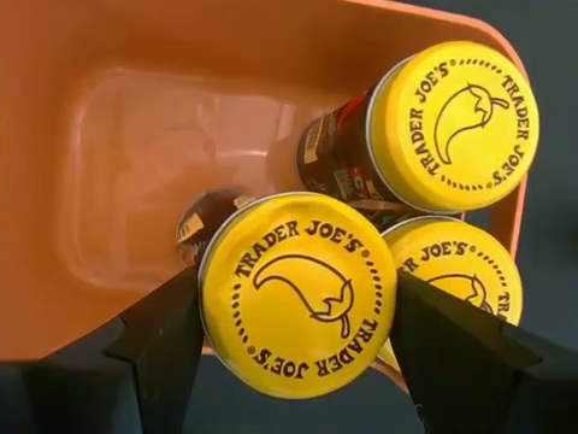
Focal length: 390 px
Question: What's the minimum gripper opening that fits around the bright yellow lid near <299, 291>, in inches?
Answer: 1.8 inches

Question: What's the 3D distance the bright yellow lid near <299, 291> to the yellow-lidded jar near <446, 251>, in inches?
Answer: 1.9 inches

